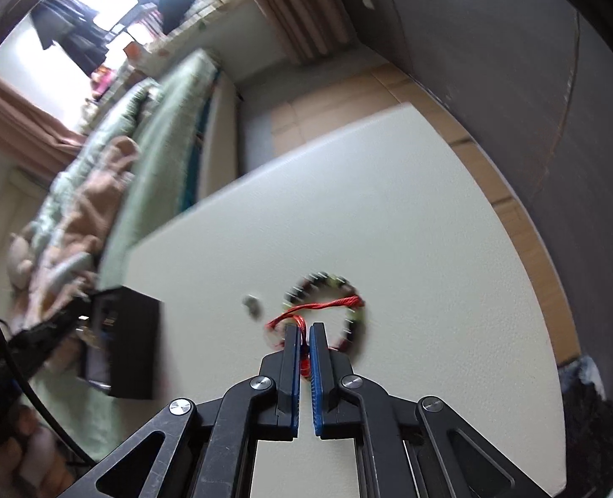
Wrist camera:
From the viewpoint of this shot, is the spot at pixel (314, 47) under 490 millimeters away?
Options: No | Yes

No

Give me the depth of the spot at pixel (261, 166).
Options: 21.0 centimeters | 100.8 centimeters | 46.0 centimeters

100.8 centimeters

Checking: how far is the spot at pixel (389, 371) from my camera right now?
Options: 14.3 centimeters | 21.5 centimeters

14.3 centimeters

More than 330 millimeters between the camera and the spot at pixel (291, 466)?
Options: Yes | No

No

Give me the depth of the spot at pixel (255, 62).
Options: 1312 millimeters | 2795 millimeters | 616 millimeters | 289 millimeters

1312 millimeters

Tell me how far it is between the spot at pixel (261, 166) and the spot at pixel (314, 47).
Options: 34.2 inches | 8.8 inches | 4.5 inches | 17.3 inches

34.2 inches

